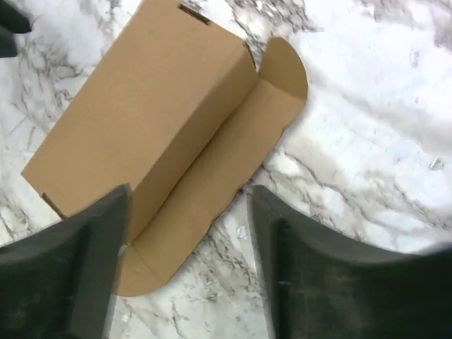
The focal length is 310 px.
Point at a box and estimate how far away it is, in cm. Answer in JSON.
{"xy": [175, 117], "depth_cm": 21.1}
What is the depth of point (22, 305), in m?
0.06
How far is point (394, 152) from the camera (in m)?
0.22
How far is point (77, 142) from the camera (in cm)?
23.1
